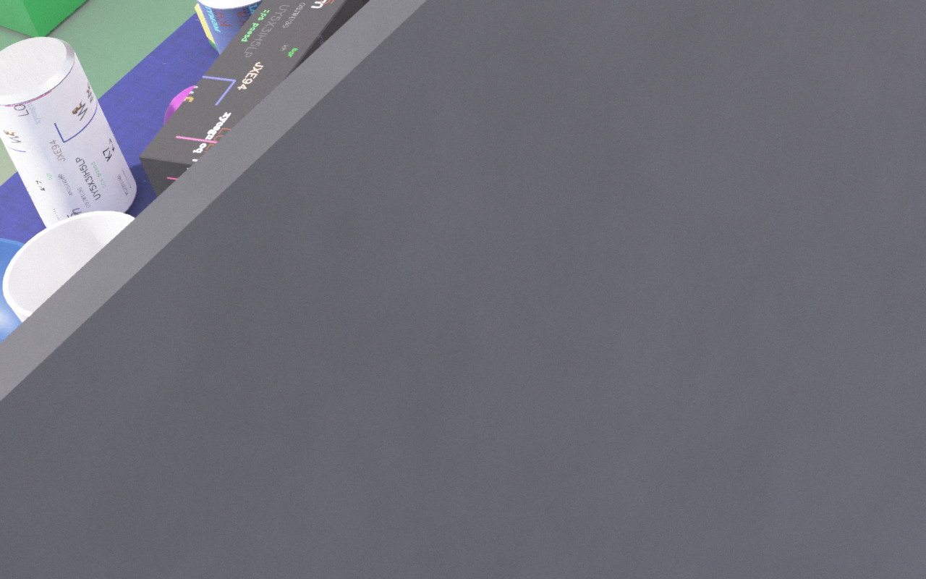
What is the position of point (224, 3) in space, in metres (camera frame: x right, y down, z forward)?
(-0.153, -0.183, 1.733)

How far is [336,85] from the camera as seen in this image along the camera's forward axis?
0.882 meters

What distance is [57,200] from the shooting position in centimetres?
175.1

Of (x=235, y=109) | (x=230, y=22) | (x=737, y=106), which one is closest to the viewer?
(x=737, y=106)

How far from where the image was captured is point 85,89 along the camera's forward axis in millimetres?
1726

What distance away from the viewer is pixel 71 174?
1.737m

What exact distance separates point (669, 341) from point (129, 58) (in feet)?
6.968

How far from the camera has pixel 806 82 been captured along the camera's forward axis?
1.089 metres

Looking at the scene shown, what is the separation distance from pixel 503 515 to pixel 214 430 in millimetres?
169

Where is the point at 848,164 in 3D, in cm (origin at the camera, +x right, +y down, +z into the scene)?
(16.1, -5.2, 113.0)

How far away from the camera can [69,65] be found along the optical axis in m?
1.709

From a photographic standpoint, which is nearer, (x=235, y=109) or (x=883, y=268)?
(x=883, y=268)

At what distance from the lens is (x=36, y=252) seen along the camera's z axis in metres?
1.600

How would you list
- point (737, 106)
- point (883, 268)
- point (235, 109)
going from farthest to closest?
1. point (235, 109)
2. point (883, 268)
3. point (737, 106)

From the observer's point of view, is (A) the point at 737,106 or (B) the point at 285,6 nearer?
(A) the point at 737,106

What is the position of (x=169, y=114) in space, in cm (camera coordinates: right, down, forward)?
(-19.1, -11.4, 176.3)

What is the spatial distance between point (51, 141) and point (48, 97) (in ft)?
0.108

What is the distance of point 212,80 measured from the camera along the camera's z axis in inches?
58.69

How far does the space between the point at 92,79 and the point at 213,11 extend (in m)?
1.395

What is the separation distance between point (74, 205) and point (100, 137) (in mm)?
49

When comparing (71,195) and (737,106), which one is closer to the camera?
(737,106)

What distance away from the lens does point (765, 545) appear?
1.167 m

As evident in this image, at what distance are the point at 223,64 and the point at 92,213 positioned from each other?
0.510 feet
